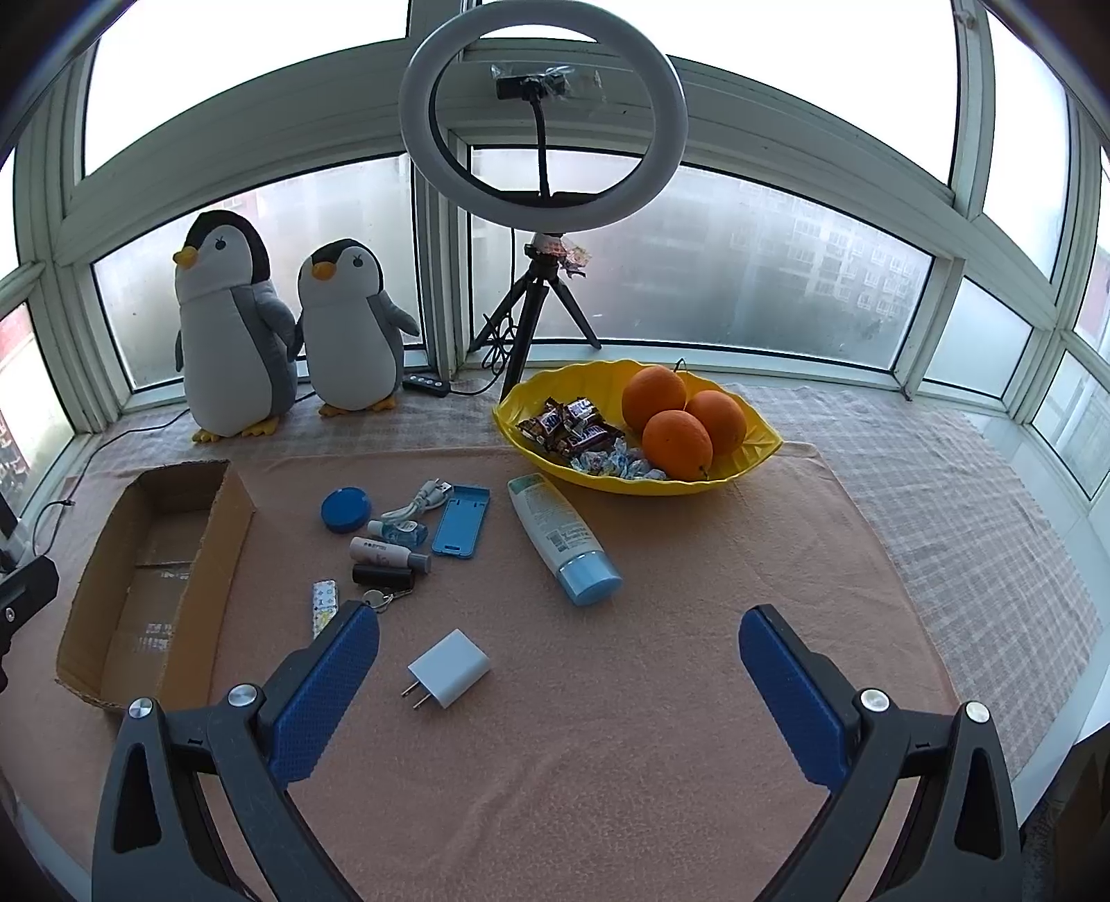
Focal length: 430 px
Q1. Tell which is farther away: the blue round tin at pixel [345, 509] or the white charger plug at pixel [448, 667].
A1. The blue round tin is the more distant one.

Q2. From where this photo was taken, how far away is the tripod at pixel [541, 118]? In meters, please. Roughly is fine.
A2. About 0.29 meters.

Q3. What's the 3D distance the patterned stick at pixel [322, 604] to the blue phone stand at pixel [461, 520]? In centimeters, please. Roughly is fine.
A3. It's about 14 centimeters.

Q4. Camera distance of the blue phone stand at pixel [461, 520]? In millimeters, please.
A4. 377 millimeters.

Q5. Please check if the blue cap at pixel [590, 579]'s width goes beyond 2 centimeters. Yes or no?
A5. Yes

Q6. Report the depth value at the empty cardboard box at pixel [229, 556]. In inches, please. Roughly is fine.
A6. It's 12 inches away.

